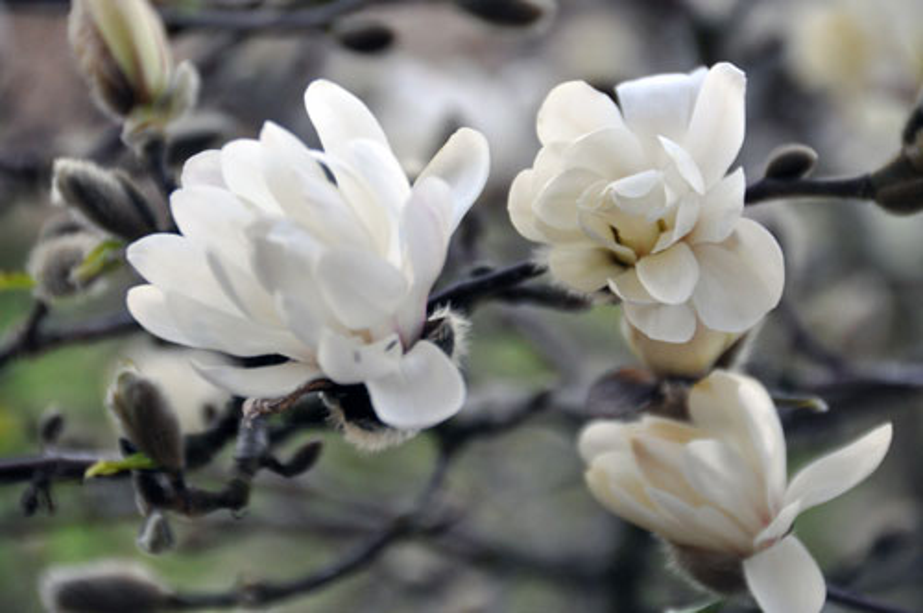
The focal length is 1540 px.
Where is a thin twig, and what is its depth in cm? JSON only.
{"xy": [811, 189], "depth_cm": 37.5}
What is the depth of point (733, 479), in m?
0.366
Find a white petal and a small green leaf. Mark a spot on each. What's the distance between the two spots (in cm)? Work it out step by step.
White petal: at (744, 427), depth ≈ 37.1 cm
Small green leaf: at (119, 466), depth ≈ 36.6 cm
Difference in the image plane ≈ 15.0 cm
Depth difference = 37.1 - 36.6 = 0.5 cm
Distance = √(difference in the image plane² + depth difference²) = √(15.0² + 0.5²) = 15.0 cm
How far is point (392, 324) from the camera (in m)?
0.338
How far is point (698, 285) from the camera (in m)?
0.350
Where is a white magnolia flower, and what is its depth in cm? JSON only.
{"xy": [312, 259], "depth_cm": 32.2}
